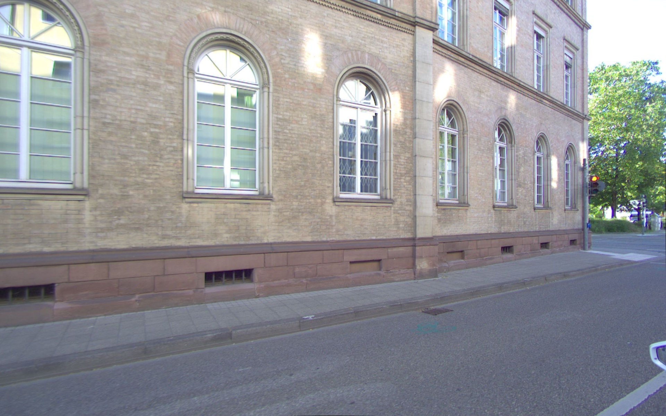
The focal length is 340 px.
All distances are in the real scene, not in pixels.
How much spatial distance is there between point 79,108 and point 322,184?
416 centimetres

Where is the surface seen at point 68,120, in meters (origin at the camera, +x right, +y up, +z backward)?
(-4.05, 1.32, -5.18)

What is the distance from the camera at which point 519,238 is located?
12.0 meters

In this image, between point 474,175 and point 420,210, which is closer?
point 420,210

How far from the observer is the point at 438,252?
29.8 feet

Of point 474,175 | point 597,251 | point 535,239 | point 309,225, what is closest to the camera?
point 309,225

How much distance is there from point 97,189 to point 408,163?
6147mm

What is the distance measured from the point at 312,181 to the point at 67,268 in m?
4.18

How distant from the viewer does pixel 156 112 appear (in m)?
5.57

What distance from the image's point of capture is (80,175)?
199 inches

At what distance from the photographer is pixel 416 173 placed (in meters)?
8.14

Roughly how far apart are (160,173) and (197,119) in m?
1.45

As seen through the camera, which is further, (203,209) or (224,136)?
(224,136)

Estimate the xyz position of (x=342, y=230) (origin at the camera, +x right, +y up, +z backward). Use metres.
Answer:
(0.15, -0.42, -7.27)

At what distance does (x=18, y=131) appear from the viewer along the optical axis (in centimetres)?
489

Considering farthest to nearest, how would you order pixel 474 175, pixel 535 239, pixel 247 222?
pixel 535 239, pixel 474 175, pixel 247 222

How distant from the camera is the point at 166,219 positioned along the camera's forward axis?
5624 mm

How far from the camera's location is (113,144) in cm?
526

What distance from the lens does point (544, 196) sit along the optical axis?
539 inches

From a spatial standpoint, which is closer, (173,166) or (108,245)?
(108,245)

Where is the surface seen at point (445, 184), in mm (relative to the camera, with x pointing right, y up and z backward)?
(3272, 742, -10118)

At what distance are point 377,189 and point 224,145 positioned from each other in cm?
351

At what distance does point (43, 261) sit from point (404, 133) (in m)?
7.08
